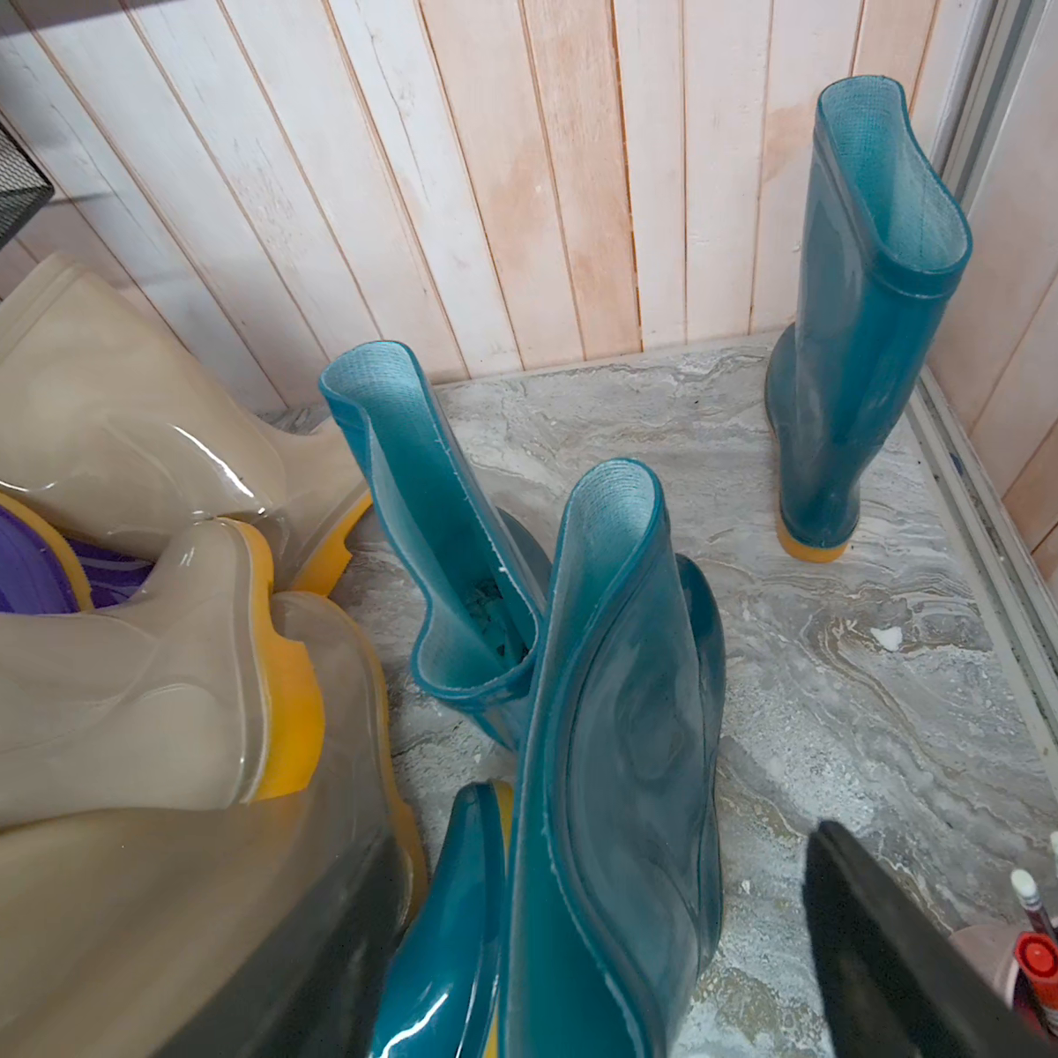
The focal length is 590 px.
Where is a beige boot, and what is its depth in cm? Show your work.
Pixel: (71, 413)
Edges: (95, 542), (168, 335)
Apparent span = sqrt((168 - 95)^2 + (542 - 335)^2) = 219 px
Actual span: about 14.9 cm
Depth = focal length * actual span / apparent span = 590 * 14.9 / 219 = 40.1 cm
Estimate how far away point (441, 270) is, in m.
0.591
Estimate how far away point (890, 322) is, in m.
0.272
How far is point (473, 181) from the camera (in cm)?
52.9
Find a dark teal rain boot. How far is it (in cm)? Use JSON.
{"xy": [889, 240], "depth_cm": 27.1}
